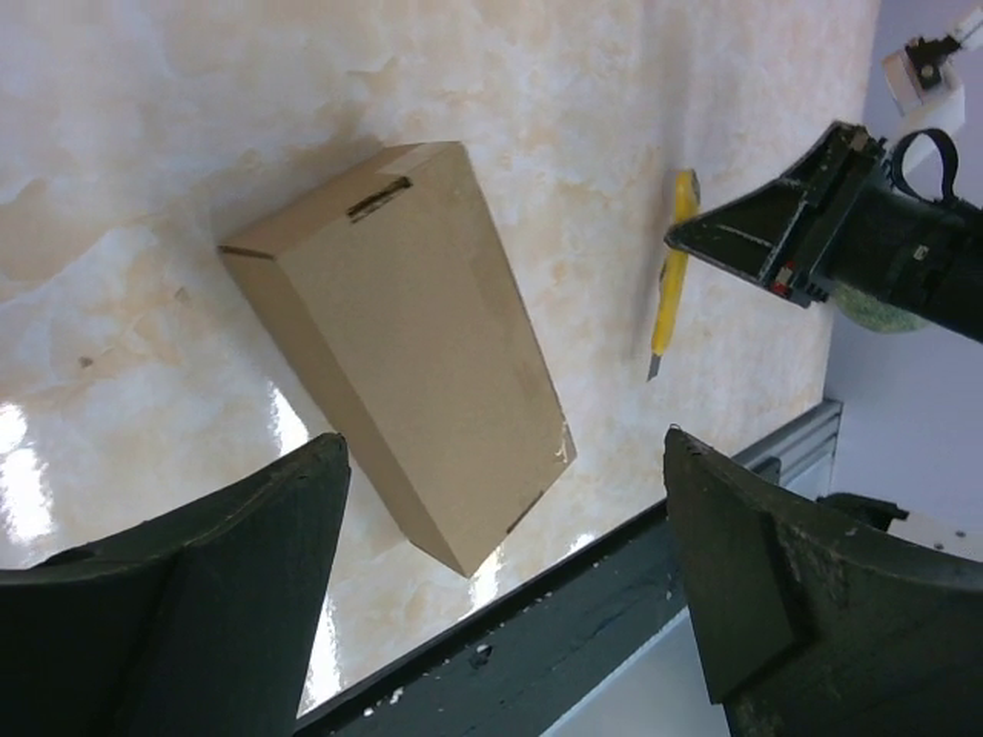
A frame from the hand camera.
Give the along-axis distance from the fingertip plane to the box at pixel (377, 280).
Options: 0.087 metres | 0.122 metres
0.087 metres

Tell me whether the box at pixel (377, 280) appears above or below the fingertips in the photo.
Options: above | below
above

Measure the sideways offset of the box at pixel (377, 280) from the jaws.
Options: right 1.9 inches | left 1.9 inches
left 1.9 inches

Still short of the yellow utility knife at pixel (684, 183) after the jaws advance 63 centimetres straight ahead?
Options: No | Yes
No

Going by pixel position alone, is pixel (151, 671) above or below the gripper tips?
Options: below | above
below

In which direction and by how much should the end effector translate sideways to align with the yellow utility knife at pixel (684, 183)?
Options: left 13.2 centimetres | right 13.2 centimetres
right 13.2 centimetres

